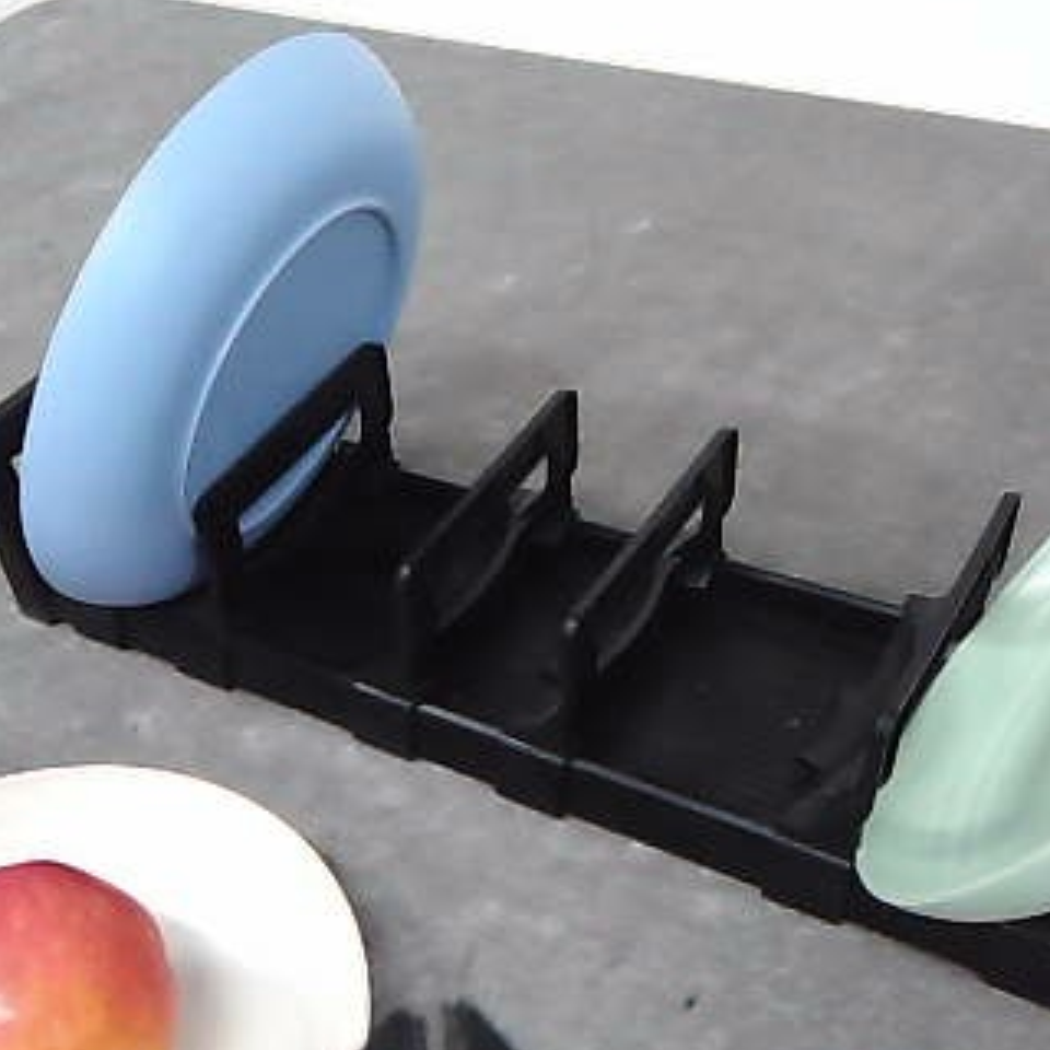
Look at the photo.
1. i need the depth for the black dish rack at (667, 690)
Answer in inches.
19.1 in.
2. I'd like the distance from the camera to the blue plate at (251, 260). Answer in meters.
0.419 m.
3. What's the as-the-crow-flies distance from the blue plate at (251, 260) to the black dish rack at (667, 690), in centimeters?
18.8 cm.
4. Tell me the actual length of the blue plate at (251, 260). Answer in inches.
7.1 in.
